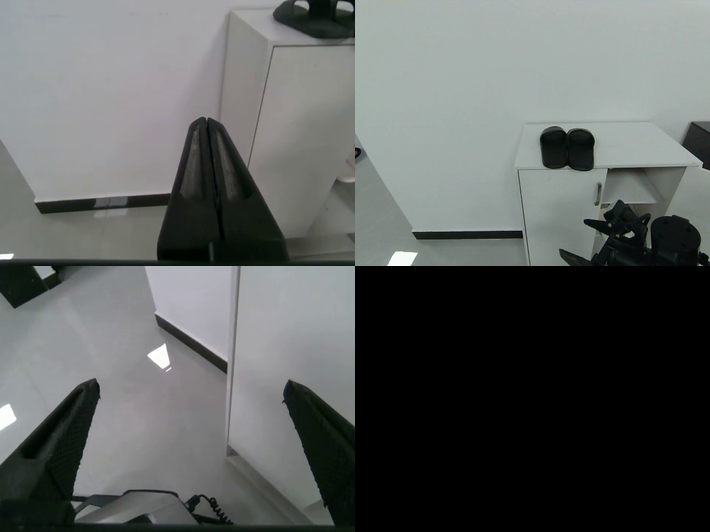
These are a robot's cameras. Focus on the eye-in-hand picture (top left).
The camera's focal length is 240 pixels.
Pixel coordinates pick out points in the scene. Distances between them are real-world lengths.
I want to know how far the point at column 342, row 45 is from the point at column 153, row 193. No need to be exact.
0.56 meters
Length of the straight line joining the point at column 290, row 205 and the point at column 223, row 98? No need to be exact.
0.27 meters
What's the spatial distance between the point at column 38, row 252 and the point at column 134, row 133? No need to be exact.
0.40 meters
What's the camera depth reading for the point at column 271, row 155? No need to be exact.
0.41 meters
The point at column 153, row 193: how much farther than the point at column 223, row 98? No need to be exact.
0.17 meters
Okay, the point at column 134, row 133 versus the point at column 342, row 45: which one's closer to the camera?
the point at column 342, row 45
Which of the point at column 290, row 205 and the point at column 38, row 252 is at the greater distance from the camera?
the point at column 38, row 252
